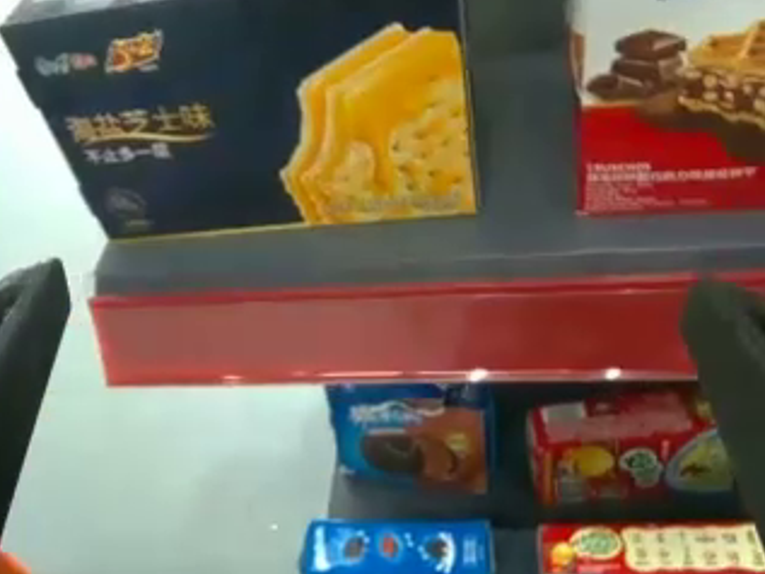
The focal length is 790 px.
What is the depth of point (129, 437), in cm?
142.0
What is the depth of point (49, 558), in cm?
130.0
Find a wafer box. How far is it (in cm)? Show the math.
Location: (249, 88)
Edges: (33, 98), (464, 62)
Apparent span = √((464 − 33)² + (98 − 62)²) = 433 px
True span ≈ 15.8 cm
Depth = focal length × true span ÷ apparent span = 790 × 15.8 ÷ 433 = 28.8 cm
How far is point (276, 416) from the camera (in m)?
1.386
